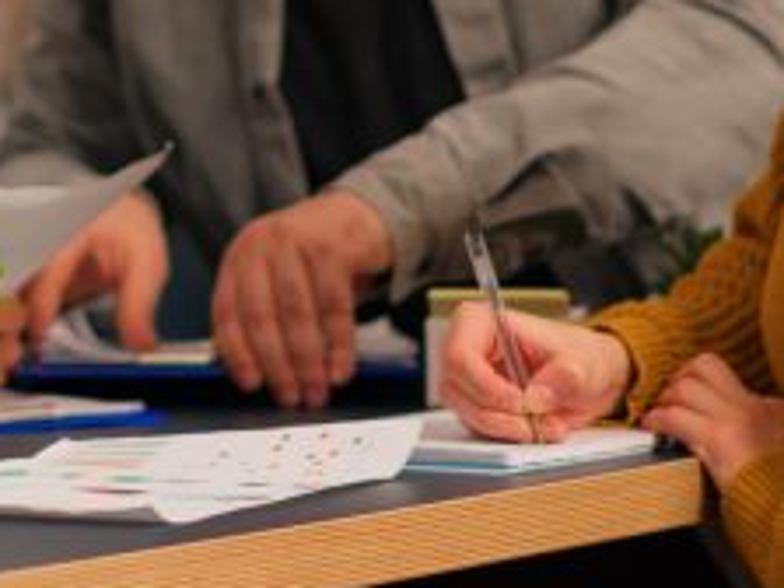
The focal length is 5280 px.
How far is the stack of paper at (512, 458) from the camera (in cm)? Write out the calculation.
Opposite edges: (418, 438), (653, 453)
True span ≈ 14.8 cm
Span in the image = √((653 - 418)² + (453 - 438)²) = 235 px
Depth = focal length · true span / span in the image = 5280 · 14.8 / 235 = 332.5 cm
